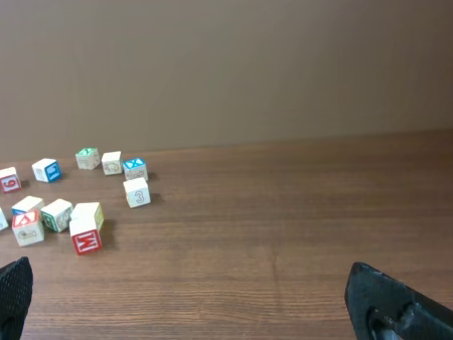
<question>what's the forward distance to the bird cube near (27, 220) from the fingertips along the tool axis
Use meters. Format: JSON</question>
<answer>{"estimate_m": 0.266}</answer>
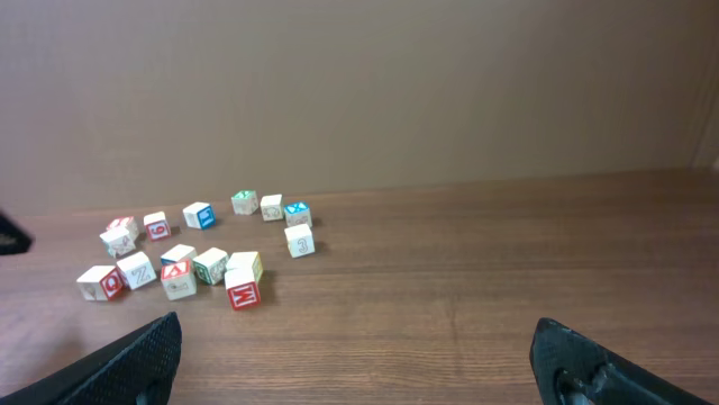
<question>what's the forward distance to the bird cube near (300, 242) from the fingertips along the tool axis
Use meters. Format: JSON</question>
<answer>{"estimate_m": 0.325}</answer>
